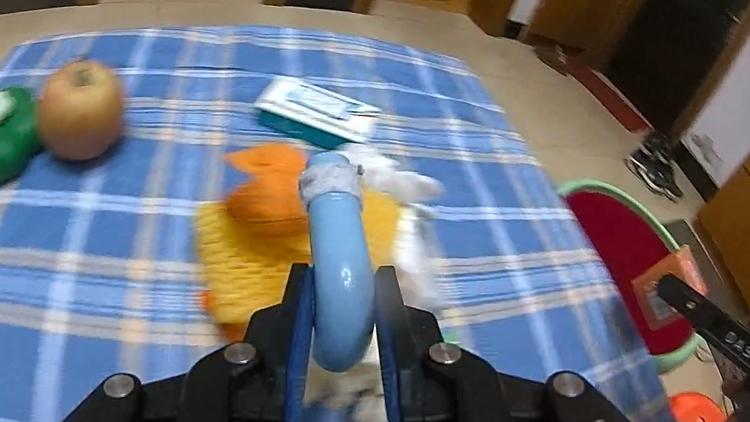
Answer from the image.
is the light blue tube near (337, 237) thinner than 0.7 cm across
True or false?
False.
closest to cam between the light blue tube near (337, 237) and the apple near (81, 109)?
the light blue tube
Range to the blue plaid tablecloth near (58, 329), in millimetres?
The blue plaid tablecloth near (58, 329) sits about 162 mm away.
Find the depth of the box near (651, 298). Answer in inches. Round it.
Its depth is about 9 in.
